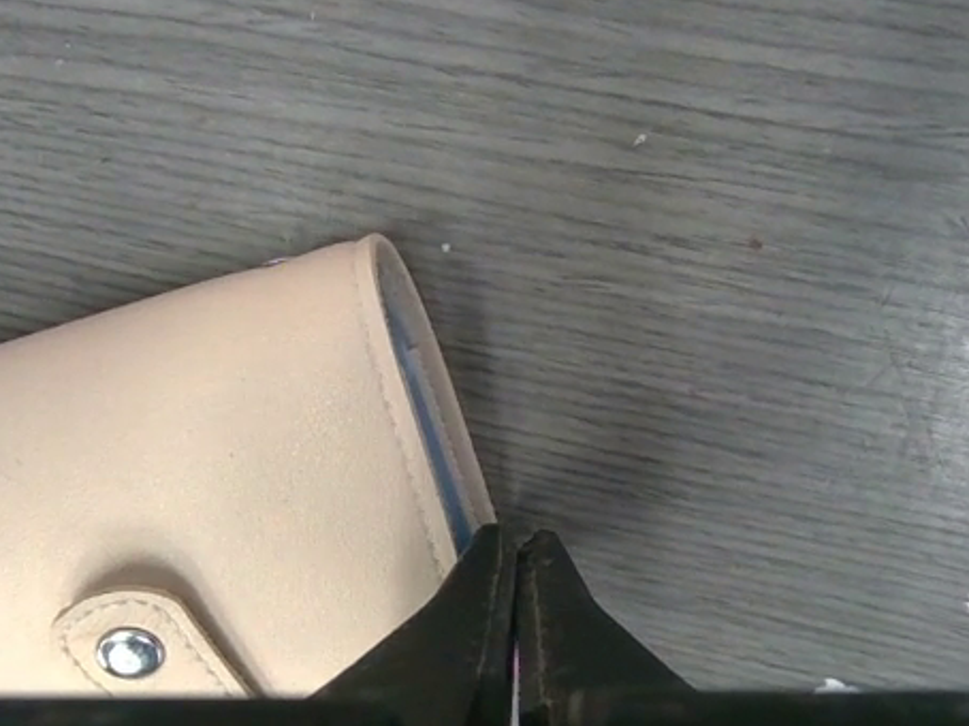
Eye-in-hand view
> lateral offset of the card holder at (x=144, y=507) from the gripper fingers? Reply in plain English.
In the left-right direction, the card holder is displaced from the claw by 5.4 cm to the left.
